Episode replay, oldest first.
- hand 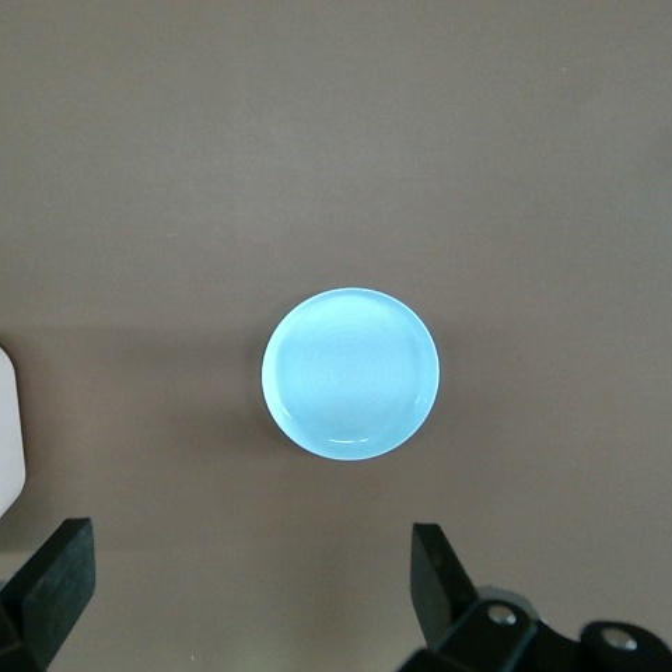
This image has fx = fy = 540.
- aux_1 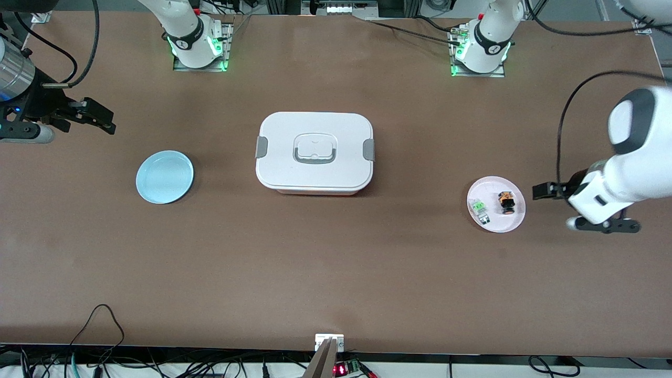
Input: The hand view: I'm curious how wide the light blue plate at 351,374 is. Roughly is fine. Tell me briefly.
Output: Maybe 7 in.
